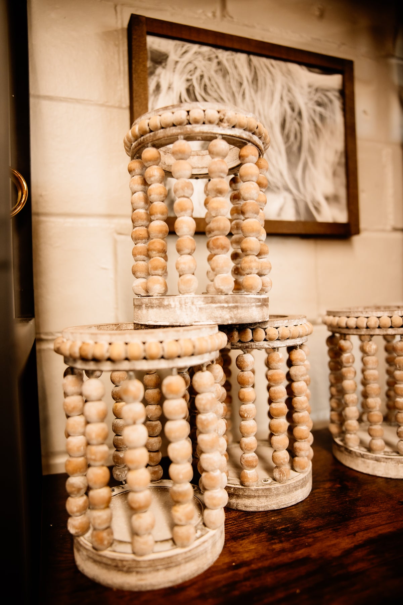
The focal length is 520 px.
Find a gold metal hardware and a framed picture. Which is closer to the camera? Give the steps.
Gold metal hardware: pixel (20, 190), depth ≈ 66.6 cm
Framed picture: pixel (279, 105), depth ≈ 87.1 cm
Compare the depths: 66.6 < 87.1
Answer: gold metal hardware
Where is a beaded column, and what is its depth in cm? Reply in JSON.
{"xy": [98, 461], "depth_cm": 50.2}
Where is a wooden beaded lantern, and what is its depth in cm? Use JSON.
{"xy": [143, 501], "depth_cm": 48.6}
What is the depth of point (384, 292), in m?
1.00
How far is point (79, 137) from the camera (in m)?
0.76
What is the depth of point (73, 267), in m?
0.76
